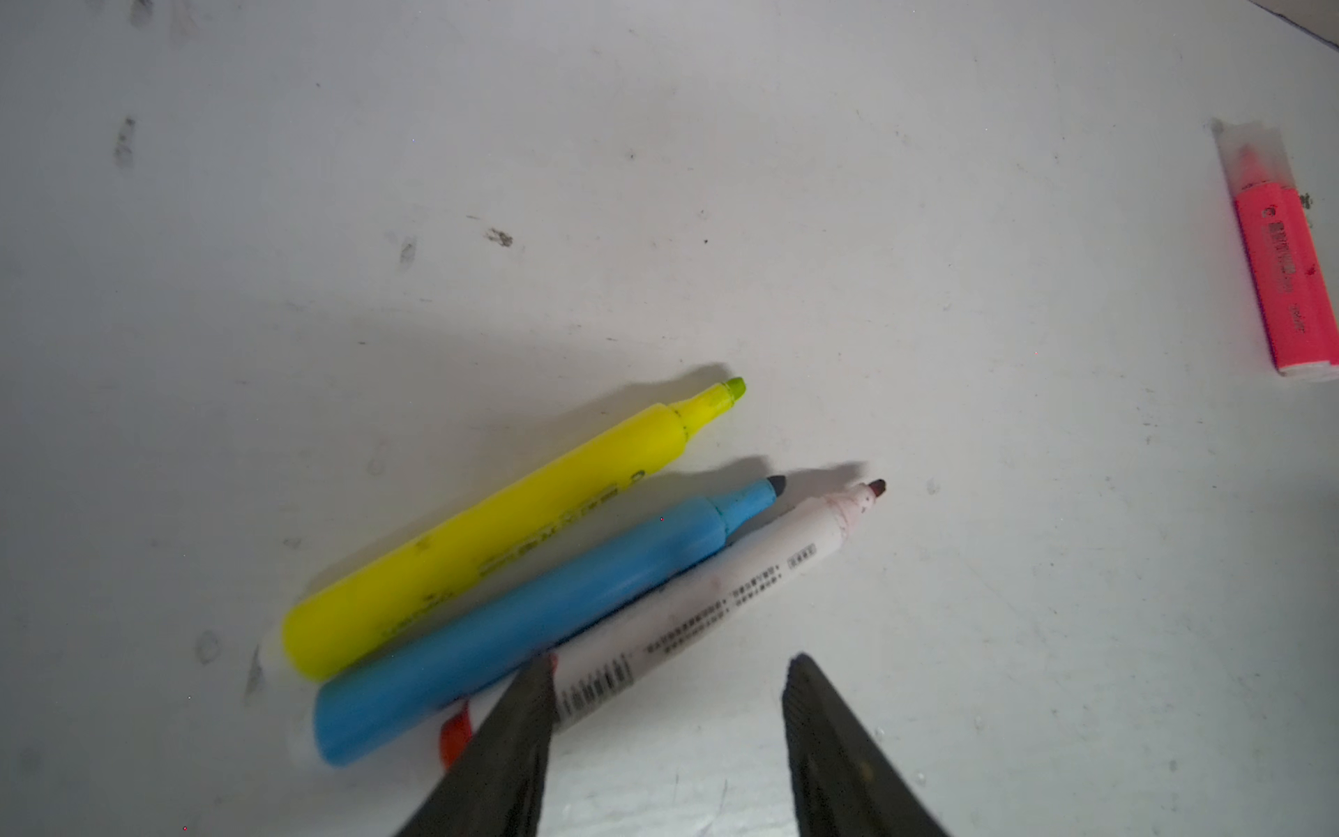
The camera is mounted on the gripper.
<question>If x runs from the photo's left edge rightward, is the white-bodied pen seen at (607, 658)'s x minus the yellow pen seen at (341, 623)'s x negative?</question>
<answer>No.</answer>
<question>If a detector's box slid from the yellow pen seen at (341, 623) onto the white-bodied pen seen at (607, 658) by mistake, did it slide left or right?</question>
<answer>Right.</answer>
